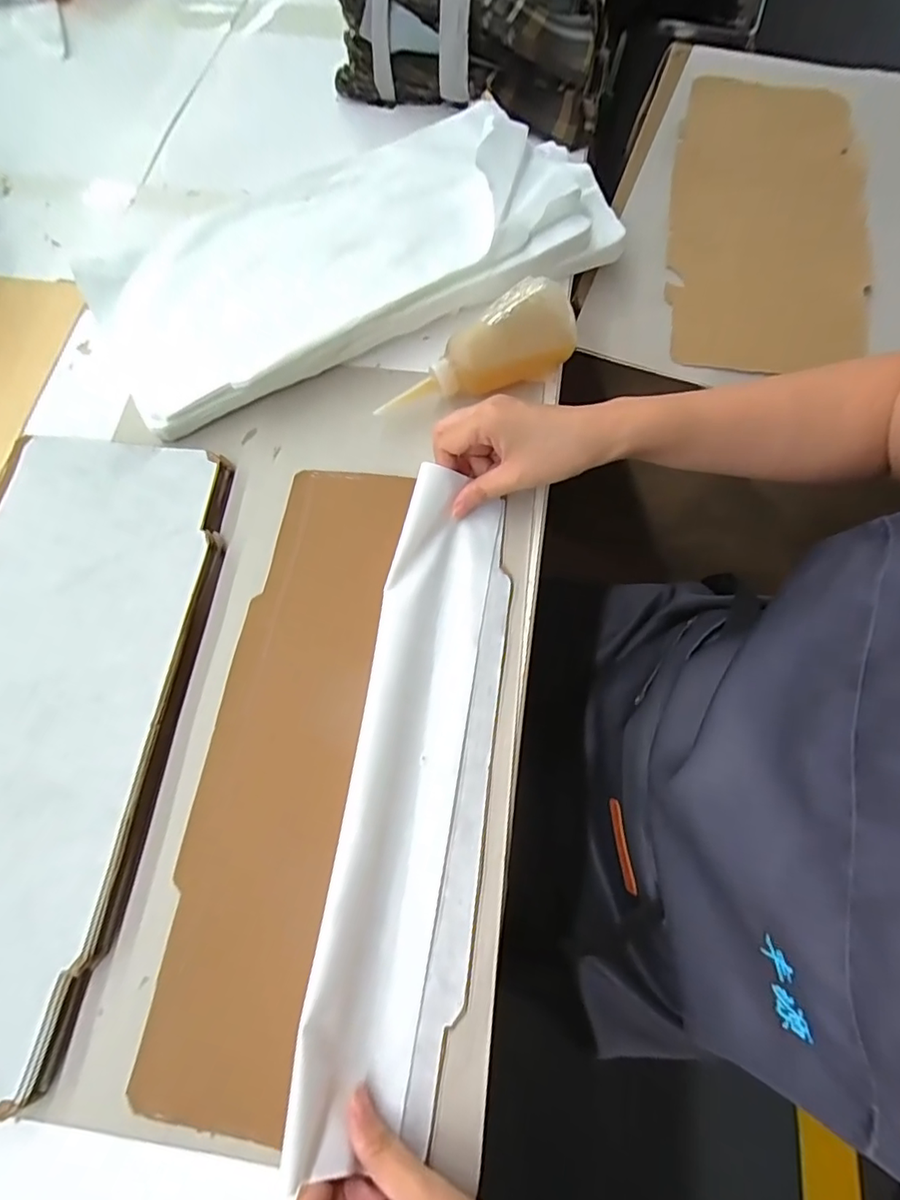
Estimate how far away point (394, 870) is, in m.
0.328
